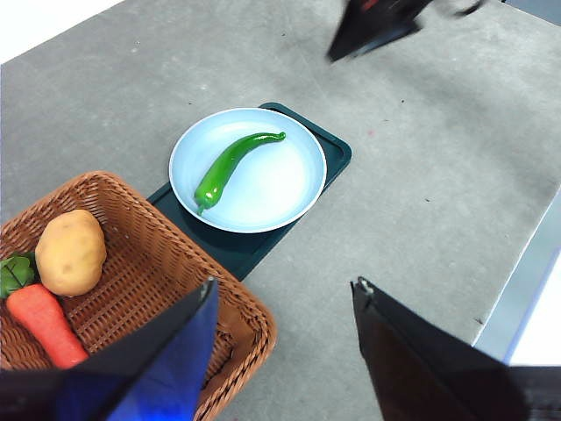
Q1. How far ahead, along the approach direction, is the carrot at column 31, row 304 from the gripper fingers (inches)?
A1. 8.8 inches

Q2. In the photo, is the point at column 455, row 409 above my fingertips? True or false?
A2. false

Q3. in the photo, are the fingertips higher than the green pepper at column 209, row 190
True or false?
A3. false

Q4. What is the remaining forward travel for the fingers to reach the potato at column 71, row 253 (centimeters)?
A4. 24.9 centimeters

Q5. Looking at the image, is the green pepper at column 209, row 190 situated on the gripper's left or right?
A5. left

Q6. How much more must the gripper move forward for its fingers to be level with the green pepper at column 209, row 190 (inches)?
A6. 14.1 inches

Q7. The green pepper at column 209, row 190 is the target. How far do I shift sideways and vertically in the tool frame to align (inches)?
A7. left 3.8 inches, down 3.0 inches

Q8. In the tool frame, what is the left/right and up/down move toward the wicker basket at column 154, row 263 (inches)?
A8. left 5.9 inches, down 5.6 inches

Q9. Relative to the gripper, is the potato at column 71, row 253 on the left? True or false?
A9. true

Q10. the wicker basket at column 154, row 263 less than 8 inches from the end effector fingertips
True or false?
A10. false

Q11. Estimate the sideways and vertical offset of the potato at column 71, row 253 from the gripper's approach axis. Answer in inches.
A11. left 8.4 inches, down 4.2 inches

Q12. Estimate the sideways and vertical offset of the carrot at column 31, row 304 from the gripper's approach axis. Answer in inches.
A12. left 9.7 inches, down 5.8 inches

